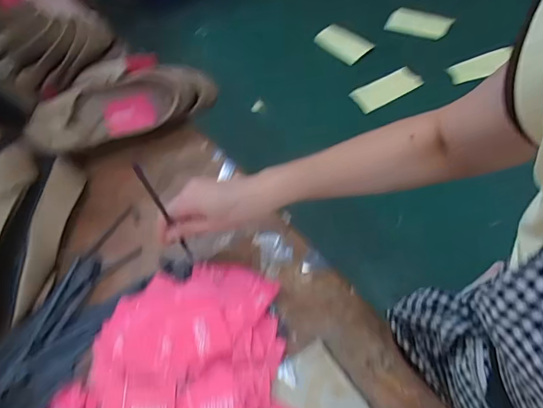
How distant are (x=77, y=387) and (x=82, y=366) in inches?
1.02

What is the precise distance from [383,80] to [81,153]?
1.493 meters

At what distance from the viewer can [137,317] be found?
0.474 meters

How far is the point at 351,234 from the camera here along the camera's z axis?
1.276 metres

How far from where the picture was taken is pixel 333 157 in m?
0.461

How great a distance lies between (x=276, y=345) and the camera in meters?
0.459

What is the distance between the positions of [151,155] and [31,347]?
34.2 cm

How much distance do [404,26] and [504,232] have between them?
116.4 centimetres

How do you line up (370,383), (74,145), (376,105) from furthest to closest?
(376,105)
(74,145)
(370,383)

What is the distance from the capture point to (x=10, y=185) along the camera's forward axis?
56.0cm

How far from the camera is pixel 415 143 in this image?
439 millimetres

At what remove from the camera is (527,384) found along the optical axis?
297mm

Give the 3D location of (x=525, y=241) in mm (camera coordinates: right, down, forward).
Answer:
(177, 26, 291)

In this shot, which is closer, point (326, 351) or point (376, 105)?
point (326, 351)

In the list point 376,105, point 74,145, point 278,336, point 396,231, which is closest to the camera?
point 278,336

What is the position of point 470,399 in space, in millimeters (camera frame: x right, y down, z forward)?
(199, 195, 416)

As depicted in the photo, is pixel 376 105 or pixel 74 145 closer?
pixel 74 145

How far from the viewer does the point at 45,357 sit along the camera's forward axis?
0.497m

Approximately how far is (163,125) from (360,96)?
1.329 meters

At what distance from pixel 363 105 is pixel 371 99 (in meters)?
0.044

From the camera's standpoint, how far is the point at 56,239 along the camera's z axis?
59.0cm

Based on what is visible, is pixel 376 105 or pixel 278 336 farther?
pixel 376 105

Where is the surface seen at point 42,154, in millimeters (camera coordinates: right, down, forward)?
(-347, -75, 623)
